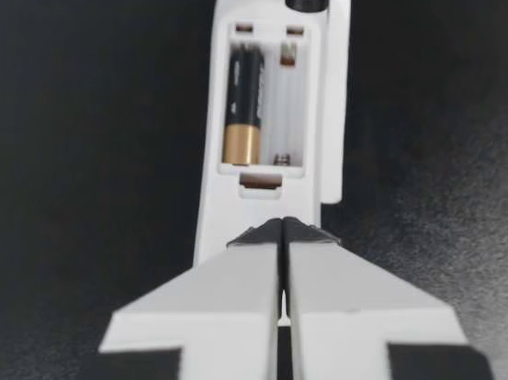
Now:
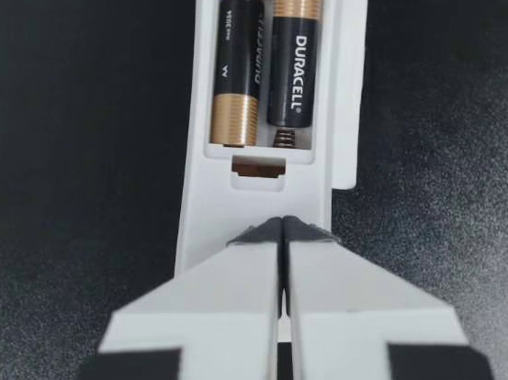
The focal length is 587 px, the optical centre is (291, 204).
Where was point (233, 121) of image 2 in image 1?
[240, 146]
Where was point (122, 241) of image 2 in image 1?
[149, 248]
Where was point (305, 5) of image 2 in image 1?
[296, 56]
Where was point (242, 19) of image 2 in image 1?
[247, 69]
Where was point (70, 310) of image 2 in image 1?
[105, 305]
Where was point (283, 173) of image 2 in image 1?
[280, 185]
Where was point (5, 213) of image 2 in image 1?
[54, 226]
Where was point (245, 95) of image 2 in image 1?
[250, 125]
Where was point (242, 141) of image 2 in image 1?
[248, 161]
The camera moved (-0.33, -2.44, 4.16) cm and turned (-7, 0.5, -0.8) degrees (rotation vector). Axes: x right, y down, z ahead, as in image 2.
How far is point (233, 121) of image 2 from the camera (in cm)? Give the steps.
Match in image 1: (240, 146)
Lens distortion: small
Corrected for the turn = (240, 146) rotated by (7, -0.5, 0.8) degrees = (235, 71)
Parallax in y = 71 − 121 = -50 px
Pixels from centre = 71 − 204 = -133 px
Depth = (focal length × move down − pixels from centre × move ahead) / parallax = (587 × (-2.44) − (-133) × 4.16) / (-50) = (-1432.28 − (-553.28)) / (-50) = -879 / (-50) = 17.6 cm
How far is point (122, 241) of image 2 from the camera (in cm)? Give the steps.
Match in image 1: (149, 248)
Lens distortion: small
Corrected for the turn = (149, 248) rotated by (7, -0.5, 0.8) degrees = (144, 174)
Parallax in y = 174 − 241 = -67 px
Pixels from centre = 174 − 204 = -30 px
Depth = (focal length × move down − pixels from centre × move ahead) / parallax = (587 × (-2.44) − (-30) × 4.16) / (-67) = (-1432.28 − (-124.8)) / (-67) = -1307.48 / (-67) = 19.5 cm
